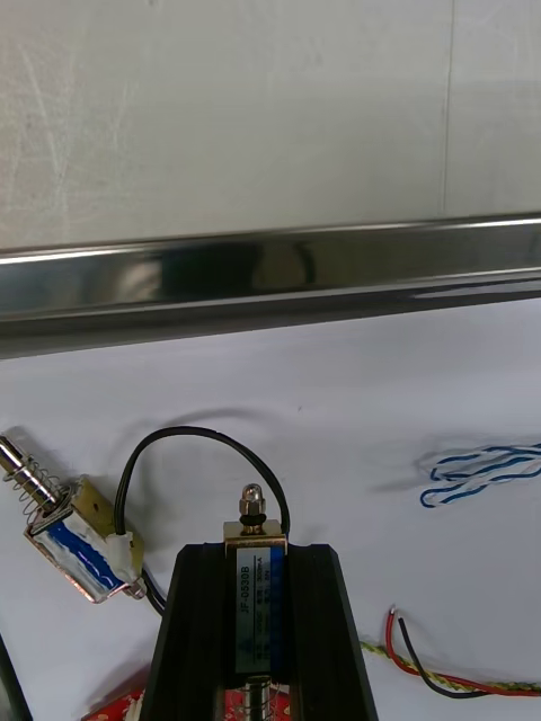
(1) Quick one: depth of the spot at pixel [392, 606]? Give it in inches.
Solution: About 6.3 inches
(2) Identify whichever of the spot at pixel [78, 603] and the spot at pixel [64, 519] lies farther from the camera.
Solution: The spot at pixel [78, 603]
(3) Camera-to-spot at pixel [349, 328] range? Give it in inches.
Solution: About 4.8 inches
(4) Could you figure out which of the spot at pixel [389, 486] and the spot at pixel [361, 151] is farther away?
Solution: The spot at pixel [389, 486]
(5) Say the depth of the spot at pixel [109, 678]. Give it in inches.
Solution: About 6.0 inches
